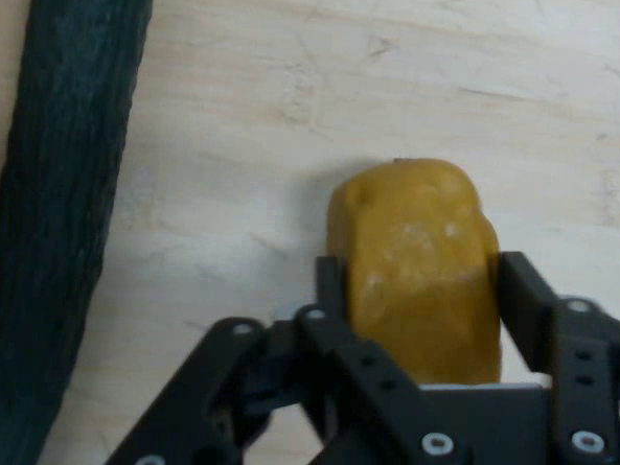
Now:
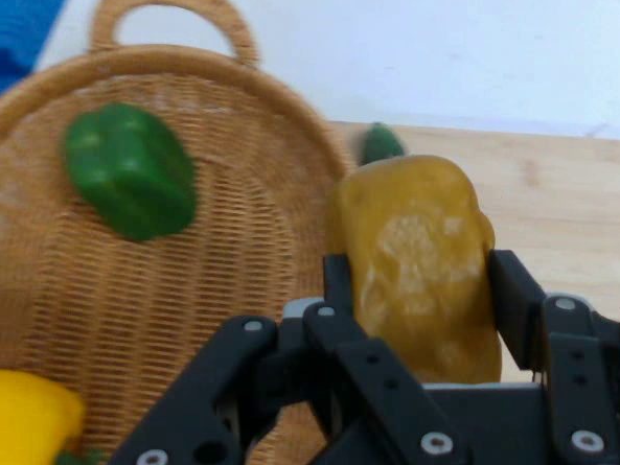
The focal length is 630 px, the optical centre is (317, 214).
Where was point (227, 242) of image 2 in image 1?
out of view
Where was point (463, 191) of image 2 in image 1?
moved
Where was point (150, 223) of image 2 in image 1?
out of view
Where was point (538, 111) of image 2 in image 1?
out of view
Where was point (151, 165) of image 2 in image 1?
out of view
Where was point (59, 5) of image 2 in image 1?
out of view
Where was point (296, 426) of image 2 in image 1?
out of view
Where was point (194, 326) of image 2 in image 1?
out of view
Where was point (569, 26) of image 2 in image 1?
out of view
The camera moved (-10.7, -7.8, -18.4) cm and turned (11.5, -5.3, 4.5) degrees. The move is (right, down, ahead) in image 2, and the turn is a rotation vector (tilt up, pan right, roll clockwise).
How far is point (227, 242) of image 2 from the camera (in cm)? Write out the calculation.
Match in image 1: out of view, so can't triangulate
Estimated depth ~ 44.4 cm
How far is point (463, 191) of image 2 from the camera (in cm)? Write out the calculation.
Match in image 1: it moved, so can't triangulate
Estimated depth ~ 19.0 cm
